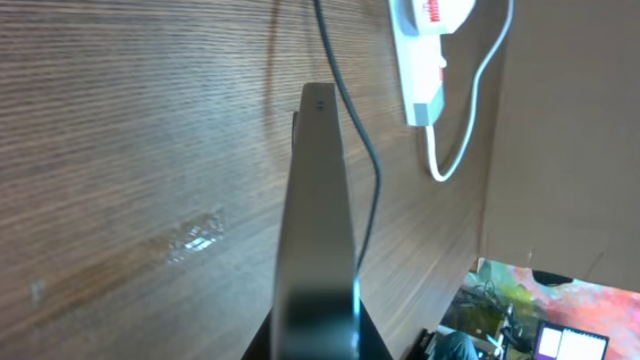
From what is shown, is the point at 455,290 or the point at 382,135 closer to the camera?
the point at 382,135

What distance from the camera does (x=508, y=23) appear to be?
0.709m

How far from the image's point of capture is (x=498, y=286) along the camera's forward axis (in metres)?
2.495

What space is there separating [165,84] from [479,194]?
74.3 centimetres

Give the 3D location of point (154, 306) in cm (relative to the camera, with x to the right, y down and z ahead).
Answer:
(-7.8, 6.0, 17.1)

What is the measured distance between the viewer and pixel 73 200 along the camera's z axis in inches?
5.32

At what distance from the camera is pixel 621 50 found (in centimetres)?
65.0

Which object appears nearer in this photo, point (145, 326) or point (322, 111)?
point (322, 111)

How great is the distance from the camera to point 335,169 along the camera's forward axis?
3.47 inches

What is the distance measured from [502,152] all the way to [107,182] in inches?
32.83

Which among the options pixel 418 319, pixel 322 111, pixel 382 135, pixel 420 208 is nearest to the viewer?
pixel 322 111

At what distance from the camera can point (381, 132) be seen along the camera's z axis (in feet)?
1.121

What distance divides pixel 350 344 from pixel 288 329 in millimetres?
11

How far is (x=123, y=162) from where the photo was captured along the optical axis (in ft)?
0.488

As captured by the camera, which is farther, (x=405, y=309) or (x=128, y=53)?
(x=405, y=309)

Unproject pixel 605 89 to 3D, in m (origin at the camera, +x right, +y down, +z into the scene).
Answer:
(0.522, -0.166, 0.678)

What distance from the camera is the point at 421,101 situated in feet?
1.180

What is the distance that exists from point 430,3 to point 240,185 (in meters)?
0.201

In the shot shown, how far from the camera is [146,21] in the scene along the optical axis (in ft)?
0.486

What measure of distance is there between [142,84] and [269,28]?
8.3 centimetres

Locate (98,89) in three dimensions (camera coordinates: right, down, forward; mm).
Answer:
(-84, -34, 137)

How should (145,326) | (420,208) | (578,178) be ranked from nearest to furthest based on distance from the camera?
(145,326) < (420,208) < (578,178)

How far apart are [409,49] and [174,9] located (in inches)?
8.92
